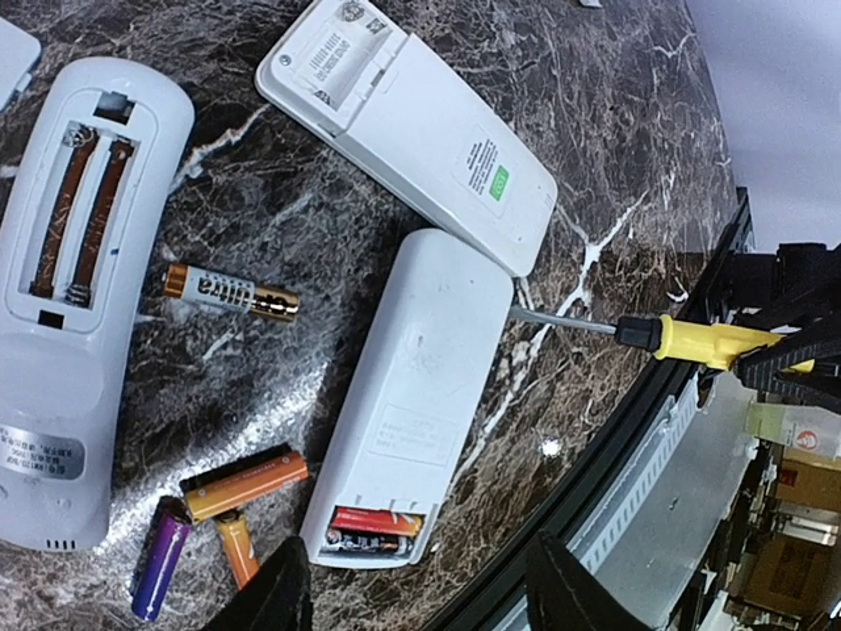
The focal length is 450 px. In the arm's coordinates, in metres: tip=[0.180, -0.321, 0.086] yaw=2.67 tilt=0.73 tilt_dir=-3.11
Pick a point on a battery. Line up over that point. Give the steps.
Battery: at (191, 283)
Spot straight below the gripper: (301, 466)
Gap right in the picture ≈ -0.031 m
Gap up in the picture ≈ 0.063 m
Picture right, in the arm's axes = (cos(yaw), sin(yaw)) = (cos(2.67), sin(2.67)) = (-0.891, 0.454)
Picture up, in the arm's axes = (-sin(yaw), cos(yaw)) = (-0.454, -0.891)
Move = gap right * picture right + gap up * picture up = -0.031 * (-0.891, 0.454) + 0.063 * (-0.454, -0.891) = (-0.001, -0.070) m
Target = tip + move = (0.180, -0.321) + (-0.001, -0.070) = (0.179, -0.391) m
Distance to move = sqrt((-0.001)^2 + (-0.070)^2) = 0.070 m
Lined up to begin with (within 0.02 m)? 0.070 >= 0.02, so no
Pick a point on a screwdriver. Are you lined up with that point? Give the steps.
Screwdriver: at (711, 345)
Spot straight below the gripper: (301, 466)
Gap right in the picture ≈ 0.141 m
Gap up in the picture ≈ 0.034 m
Picture right, in the arm's axes = (cos(yaw), sin(yaw)) = (cos(2.67), sin(2.67)) = (-0.891, 0.454)
Picture up, in the arm's axes = (-sin(yaw), cos(yaw)) = (-0.454, -0.891)
Move = gap right * picture right + gap up * picture up = 0.141 * (-0.891, 0.454) + 0.034 * (-0.454, -0.891) = (-0.141, 0.034) m
Target = tip + move = (0.180, -0.321) + (-0.141, 0.034) = (0.039, -0.287) m
Distance to move = sqrt((-0.141)^2 + 0.034^2) = 0.145 m
Lined up (within 0.02 m)? 0.145 >= 0.02, so no
